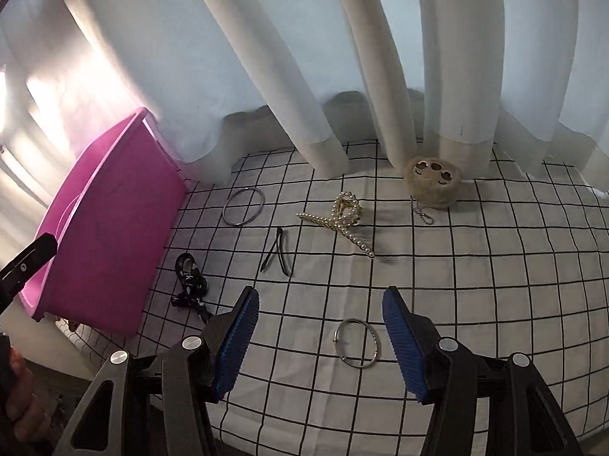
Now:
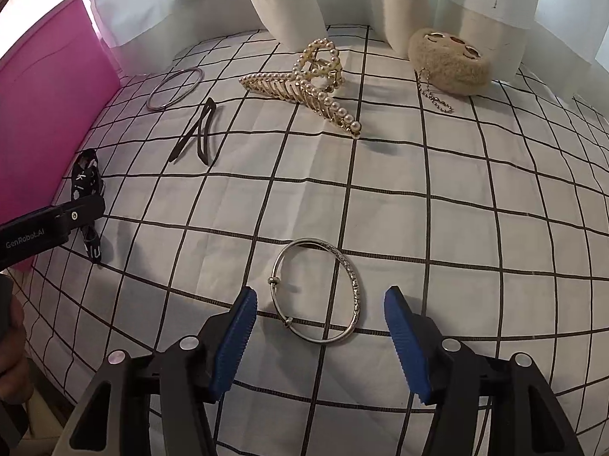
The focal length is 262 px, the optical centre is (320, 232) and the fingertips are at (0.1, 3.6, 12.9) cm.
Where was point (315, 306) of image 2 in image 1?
[356, 351]
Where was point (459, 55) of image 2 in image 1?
[435, 184]
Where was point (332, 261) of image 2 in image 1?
[363, 328]
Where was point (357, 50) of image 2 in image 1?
[370, 175]
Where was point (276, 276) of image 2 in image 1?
[336, 338]
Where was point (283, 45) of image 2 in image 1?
[317, 171]
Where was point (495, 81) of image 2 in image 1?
[470, 179]
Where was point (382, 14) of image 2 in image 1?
[384, 144]
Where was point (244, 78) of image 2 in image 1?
[298, 211]
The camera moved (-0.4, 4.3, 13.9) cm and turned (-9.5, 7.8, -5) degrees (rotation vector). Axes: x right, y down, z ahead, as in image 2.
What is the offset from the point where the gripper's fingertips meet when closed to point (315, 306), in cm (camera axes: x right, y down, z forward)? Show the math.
In image 1: (356, 351)
Lens distortion: small
With the camera's turn undone = (356, 351) rotated by (9.5, -7.8, 5) degrees = (311, 302)
Parallax in x = 311 − 315 = -4 px, too small to triangulate
Depth ≈ 12.6 cm
Right of the camera = (x − centre x) × depth ÷ focal length = (315 − 320) × 12.6 ÷ 262 = -0.2 cm
Down from the camera = (y − centre y) × depth ÷ focal length = (306 − 232) × 12.6 ÷ 262 = 3.6 cm
From the fingertips = (right, down, depth) − fingertips = (-0.2, 3.6, 12.6) − (0.1, 3.6, 12.9) = (-0.3, 0.0, -0.3) cm
Would the fingertips close on that exact spot? yes
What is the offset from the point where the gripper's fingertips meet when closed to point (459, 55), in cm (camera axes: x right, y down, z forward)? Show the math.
In image 1: (435, 184)
Lens distortion: too large to triangulate
Depth ≈ 14.3 cm
Right of the camera ≈ 10.6 cm
Down from the camera ≈ -13.6 cm
From the fingertips = (right, down, depth) − fingertips = (10.6, -13.6, 14.3) − (0.1, 3.6, 12.9) = (10.5, -17.2, 1.4) cm
Would the fingertips close on that exact spot? no
